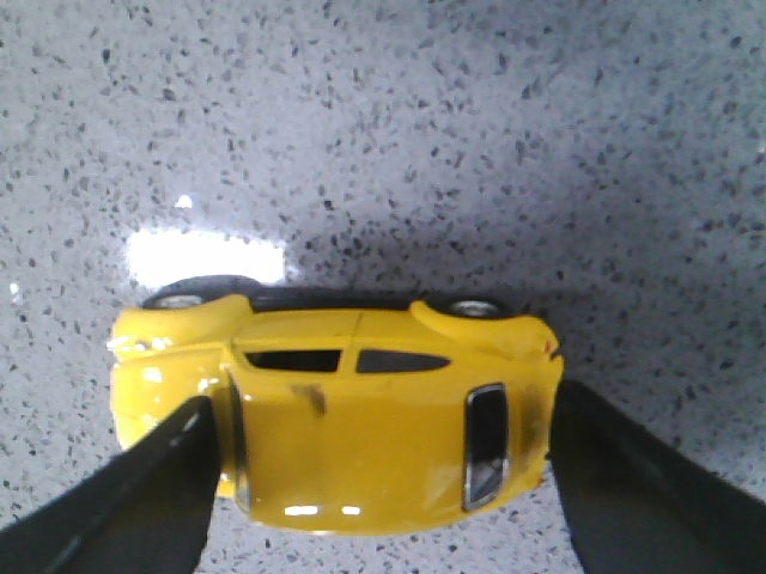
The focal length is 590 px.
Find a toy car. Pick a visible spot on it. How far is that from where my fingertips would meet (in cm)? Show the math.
Where the fingertips would meet: at (394, 434), depth: about 11.7 cm
Toy car: at (376, 415), depth: about 11.1 cm
Ahead = object depth - fingertip depth = 11.1 - 11.7 = -0.6 cm
Right of the fingertips: about -0.4 cm
Down from the fingertips: about -0.5 cm
Total distance = sqrt(ahead^2 + right^2 + down^2) = sqrt((-0.6)^2 + (-0.4)^2 + (-0.5)^2) = 0.9 cm
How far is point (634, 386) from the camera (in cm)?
14.5
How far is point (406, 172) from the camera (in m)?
0.138
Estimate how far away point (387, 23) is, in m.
0.132
